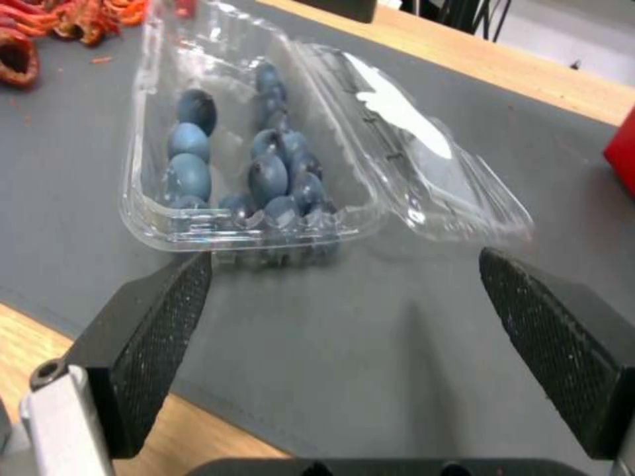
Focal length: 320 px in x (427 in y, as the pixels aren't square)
distance from the surface at (42,276) to the surface at (413,211) is roughly 179 millimeters
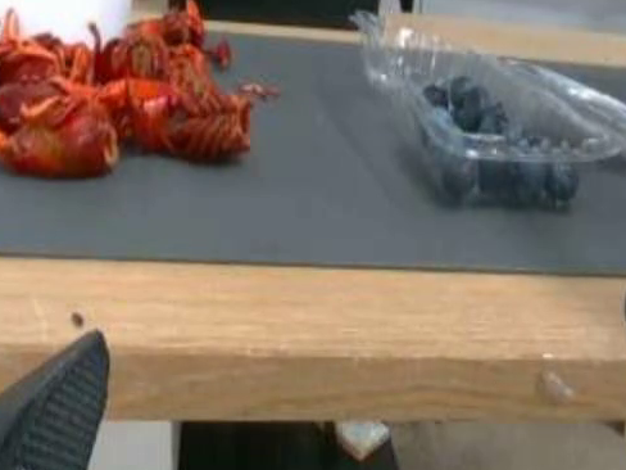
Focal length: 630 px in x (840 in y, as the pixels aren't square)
distance from the surface at (216,278) to the surface at (609,275) is roughly 169 millimeters
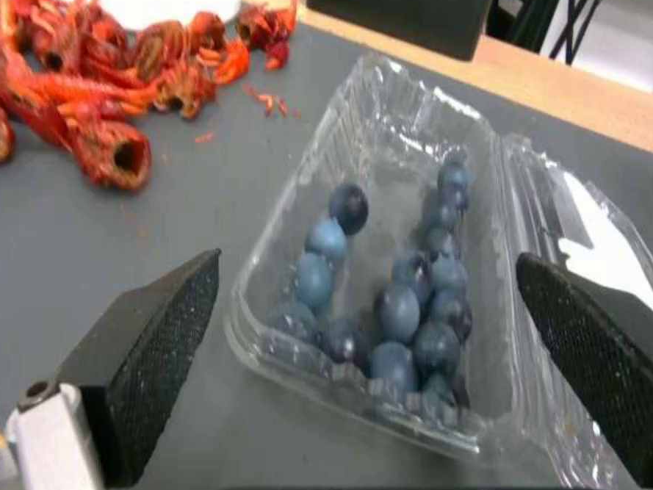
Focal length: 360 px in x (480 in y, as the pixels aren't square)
distance from the surface at (244,125) to the takeout container seen at (380,300) is roughly 159 millimeters
